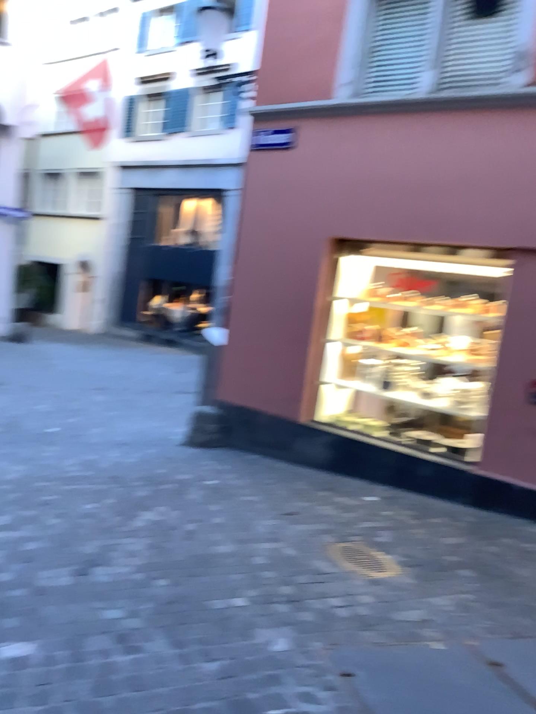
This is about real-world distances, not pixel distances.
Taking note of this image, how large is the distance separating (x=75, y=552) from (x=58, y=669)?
3.59 ft

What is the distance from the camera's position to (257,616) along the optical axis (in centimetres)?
269

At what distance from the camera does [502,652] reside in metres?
2.61

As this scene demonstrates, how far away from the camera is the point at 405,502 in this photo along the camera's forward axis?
16.1 feet

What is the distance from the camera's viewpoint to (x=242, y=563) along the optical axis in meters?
3.29

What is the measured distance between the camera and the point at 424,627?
277cm

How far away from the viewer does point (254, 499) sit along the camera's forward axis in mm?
4543

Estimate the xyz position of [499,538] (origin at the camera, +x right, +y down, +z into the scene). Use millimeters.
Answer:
(1633, 1328, 4207)

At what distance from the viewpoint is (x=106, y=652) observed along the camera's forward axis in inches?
89.9

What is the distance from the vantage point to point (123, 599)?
8.93ft

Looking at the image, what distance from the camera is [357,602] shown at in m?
2.95

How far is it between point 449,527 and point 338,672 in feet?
7.45

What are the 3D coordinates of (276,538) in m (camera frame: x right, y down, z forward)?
(0.06, 1.18, 3.74)

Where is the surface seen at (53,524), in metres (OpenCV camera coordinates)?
(-1.29, 1.05, 3.61)
